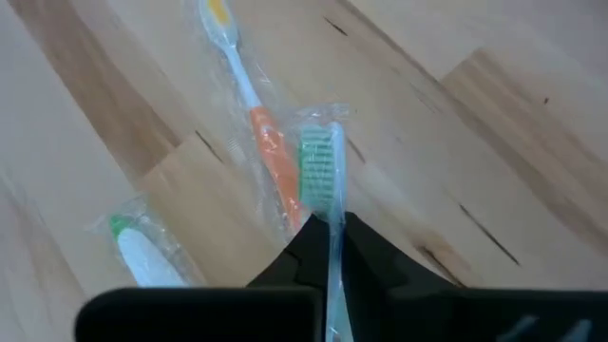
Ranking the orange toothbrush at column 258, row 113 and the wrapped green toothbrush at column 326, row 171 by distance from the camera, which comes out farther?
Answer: I think the orange toothbrush.
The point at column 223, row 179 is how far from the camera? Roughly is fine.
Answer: It's roughly 14 cm from the lens.
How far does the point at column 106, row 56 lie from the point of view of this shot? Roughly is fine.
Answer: Its depth is about 16 cm.
